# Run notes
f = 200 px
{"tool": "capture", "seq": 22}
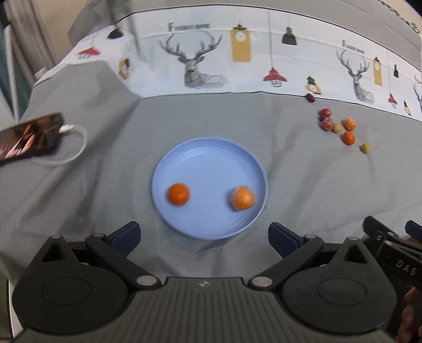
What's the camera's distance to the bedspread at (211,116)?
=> 46.7 centimetres
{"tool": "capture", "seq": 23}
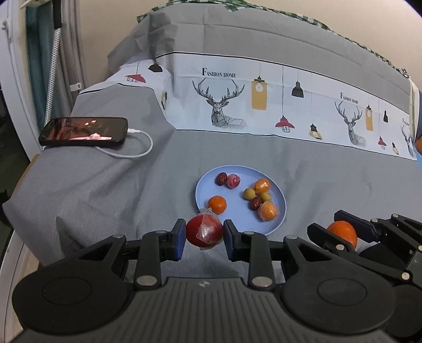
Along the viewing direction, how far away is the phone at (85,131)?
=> 28.8 centimetres
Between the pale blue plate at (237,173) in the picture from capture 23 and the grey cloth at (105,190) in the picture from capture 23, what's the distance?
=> 32.7 centimetres
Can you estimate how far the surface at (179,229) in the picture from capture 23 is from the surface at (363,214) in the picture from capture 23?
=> 56.6 centimetres
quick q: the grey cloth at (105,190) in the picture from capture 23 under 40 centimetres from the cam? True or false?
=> true
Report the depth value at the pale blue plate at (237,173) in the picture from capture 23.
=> 48.8 centimetres
